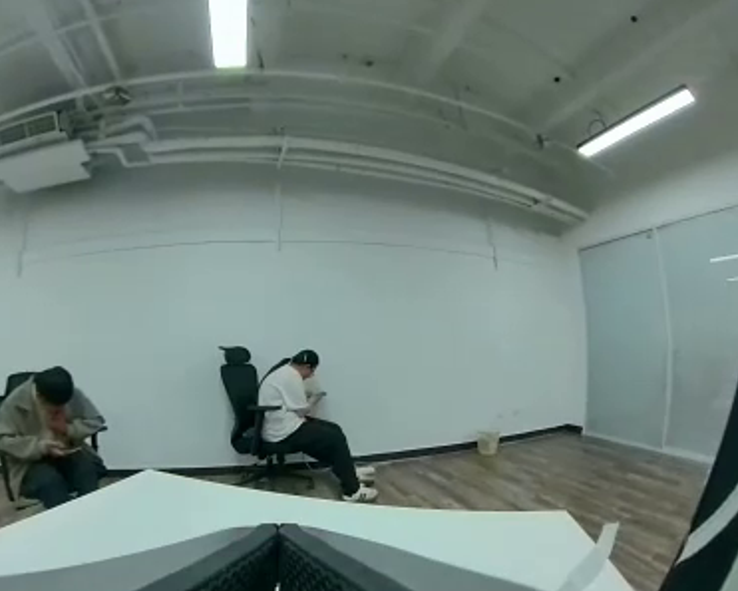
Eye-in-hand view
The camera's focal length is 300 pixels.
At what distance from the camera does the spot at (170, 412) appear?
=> Around 6.4 feet
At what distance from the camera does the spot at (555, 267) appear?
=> Around 13.5 feet
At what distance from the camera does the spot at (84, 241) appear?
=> Around 6.4 feet
